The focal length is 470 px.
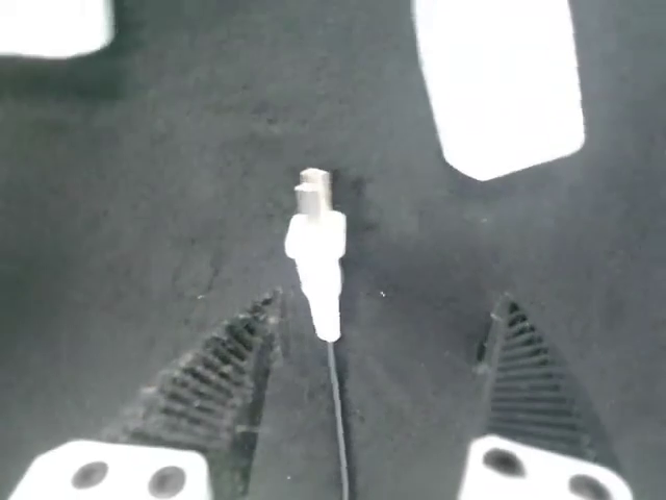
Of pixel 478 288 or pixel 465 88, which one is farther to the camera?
pixel 478 288

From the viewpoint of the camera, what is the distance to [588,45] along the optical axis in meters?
0.133

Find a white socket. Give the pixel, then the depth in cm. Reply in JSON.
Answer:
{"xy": [500, 84], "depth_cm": 11.7}

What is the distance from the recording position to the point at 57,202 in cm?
14.4

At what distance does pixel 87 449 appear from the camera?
0.250ft

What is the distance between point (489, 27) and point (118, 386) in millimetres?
160

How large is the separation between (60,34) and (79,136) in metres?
0.027

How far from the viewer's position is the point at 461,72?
0.117 metres

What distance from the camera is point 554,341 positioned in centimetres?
16.4

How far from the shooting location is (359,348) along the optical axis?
0.163 metres

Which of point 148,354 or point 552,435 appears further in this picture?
point 148,354

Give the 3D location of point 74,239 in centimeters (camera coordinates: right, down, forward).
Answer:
(-7.9, -0.1, 14.7)

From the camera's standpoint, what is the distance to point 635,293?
0.159m

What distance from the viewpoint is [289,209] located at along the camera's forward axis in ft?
0.480

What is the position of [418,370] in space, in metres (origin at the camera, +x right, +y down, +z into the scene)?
(0.032, 0.045, 0.167)

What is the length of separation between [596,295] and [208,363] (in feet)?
0.427

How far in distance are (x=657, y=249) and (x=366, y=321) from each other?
0.097 m

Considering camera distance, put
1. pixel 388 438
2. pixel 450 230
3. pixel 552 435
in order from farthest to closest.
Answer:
pixel 388 438
pixel 450 230
pixel 552 435
